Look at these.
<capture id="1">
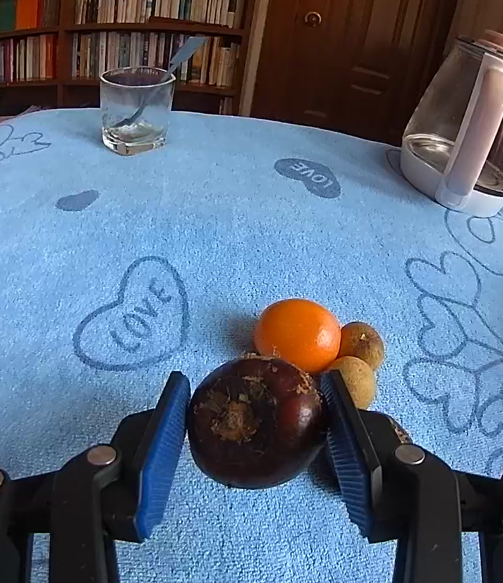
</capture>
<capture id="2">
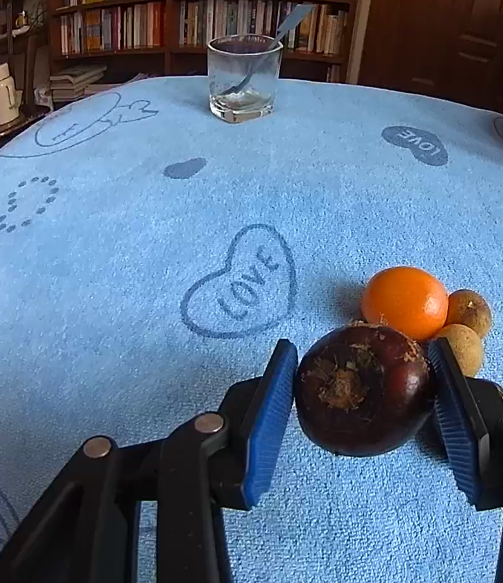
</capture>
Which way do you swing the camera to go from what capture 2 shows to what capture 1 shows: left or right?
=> Right
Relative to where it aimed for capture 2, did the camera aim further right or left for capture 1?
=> Right
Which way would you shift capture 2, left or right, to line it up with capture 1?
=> Left
